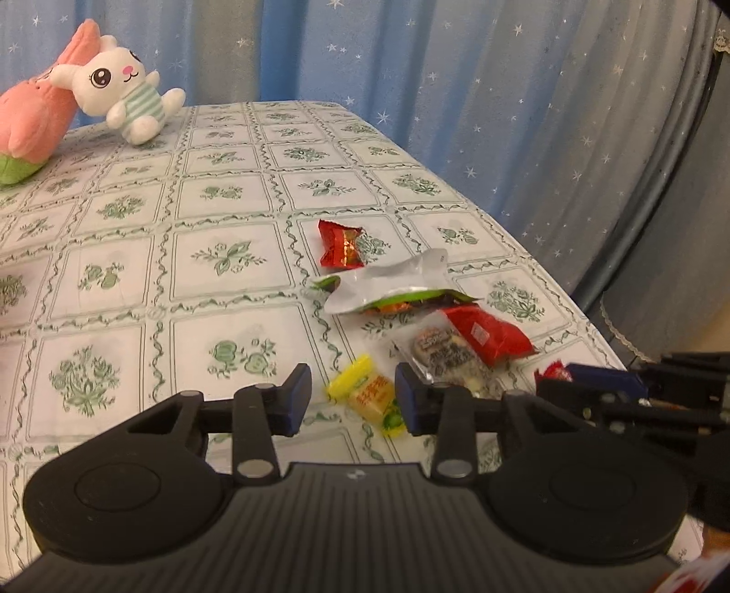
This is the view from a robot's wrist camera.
Between the green-patterned white tablecloth located at (219, 255) and the point at (477, 184), the one more in the foreground is the green-patterned white tablecloth located at (219, 255).
The distance between the camera and the crinkled silver foil pouch located at (392, 284) comes out to 20.6 cm.
The point at (408, 217) is at a depth of 31.2 cm.
The camera is separated from the point at (625, 340) by 82.2 cm.
Relative to the camera, the point at (148, 274) sits at a depth of 20.6 cm.
